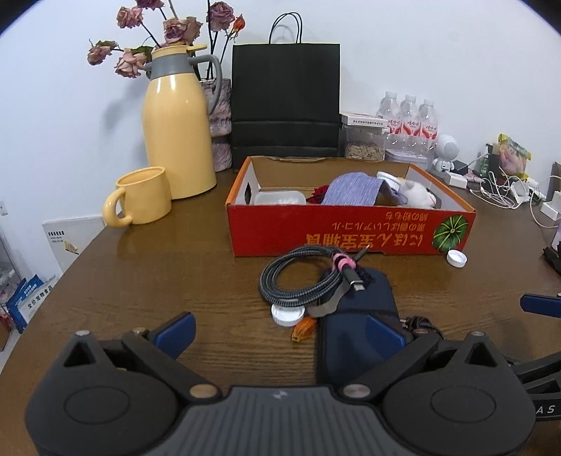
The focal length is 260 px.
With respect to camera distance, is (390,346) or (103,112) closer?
(390,346)

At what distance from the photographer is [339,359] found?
0.171 meters

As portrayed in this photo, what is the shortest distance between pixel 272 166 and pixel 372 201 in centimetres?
23.4

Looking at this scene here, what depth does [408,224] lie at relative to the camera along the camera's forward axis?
28.6cm

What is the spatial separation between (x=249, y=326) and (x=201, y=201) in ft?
1.045

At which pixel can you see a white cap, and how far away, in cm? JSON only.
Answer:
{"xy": [288, 314], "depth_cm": 22.6}

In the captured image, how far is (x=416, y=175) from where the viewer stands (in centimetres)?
43.9

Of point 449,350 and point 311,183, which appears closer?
point 449,350

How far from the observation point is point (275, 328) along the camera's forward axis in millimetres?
227

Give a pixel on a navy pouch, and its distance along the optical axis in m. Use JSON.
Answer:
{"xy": [357, 336], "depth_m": 0.185}

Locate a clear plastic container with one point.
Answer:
(278, 196)

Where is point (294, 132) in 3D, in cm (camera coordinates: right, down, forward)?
(3.2, -28.4, 56.4)

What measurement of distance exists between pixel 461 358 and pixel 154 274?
0.312 meters

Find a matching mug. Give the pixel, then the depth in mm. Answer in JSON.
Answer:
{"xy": [140, 196], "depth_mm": 374}

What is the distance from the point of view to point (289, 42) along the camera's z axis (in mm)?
520

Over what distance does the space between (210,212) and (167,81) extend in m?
0.268

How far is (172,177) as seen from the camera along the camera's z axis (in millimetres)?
450

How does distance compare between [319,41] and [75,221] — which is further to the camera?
[75,221]

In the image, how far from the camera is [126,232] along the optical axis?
382mm

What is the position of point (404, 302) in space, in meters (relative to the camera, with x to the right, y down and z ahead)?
(0.130, 0.051, 0.248)

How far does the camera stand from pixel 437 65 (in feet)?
1.676
